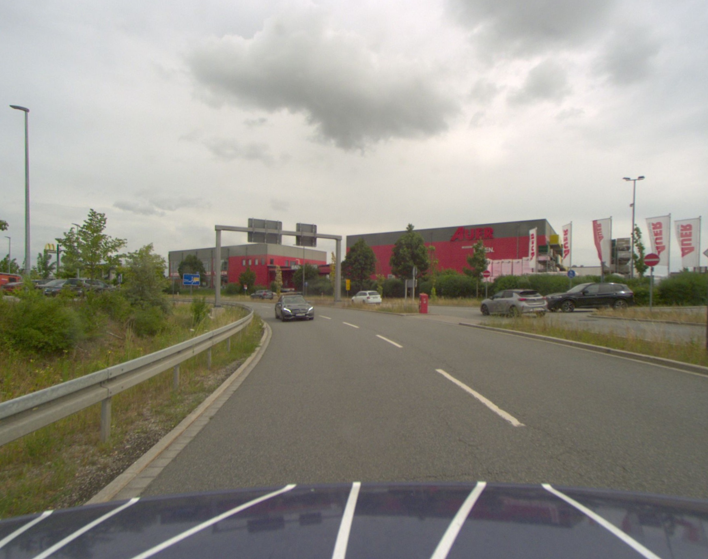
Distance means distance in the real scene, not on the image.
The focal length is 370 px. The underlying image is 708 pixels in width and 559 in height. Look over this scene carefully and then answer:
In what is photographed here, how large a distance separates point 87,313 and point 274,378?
1284cm

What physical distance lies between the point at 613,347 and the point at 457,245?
53525mm

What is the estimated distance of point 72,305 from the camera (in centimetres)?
1564

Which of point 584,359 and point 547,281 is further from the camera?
point 547,281

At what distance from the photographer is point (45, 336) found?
1237 centimetres

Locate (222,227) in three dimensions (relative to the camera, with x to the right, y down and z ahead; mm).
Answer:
(-10758, -4212, 30704)

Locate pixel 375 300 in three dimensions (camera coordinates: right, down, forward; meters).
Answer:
(2.11, 1.97, 34.08)

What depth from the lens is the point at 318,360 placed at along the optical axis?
30.0 ft

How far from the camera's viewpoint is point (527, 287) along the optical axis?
1272 inches

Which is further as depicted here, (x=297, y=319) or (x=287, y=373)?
(x=297, y=319)

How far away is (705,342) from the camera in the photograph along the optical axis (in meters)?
7.68

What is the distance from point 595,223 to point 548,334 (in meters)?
25.5

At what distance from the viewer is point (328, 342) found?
12268mm

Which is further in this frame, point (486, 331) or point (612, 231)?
point (612, 231)

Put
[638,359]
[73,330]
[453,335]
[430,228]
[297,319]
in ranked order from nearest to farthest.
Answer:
[638,359] < [453,335] < [73,330] < [297,319] < [430,228]

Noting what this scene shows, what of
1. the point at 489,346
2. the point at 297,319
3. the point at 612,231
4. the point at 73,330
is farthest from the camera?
the point at 612,231

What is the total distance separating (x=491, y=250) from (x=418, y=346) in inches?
2015

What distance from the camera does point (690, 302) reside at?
2625 centimetres

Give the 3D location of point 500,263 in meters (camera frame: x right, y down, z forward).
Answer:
(21.96, -2.37, 55.21)

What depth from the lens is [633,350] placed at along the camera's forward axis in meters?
8.44

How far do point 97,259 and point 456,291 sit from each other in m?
33.6

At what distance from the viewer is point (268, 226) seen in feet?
108

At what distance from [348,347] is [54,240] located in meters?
15.4
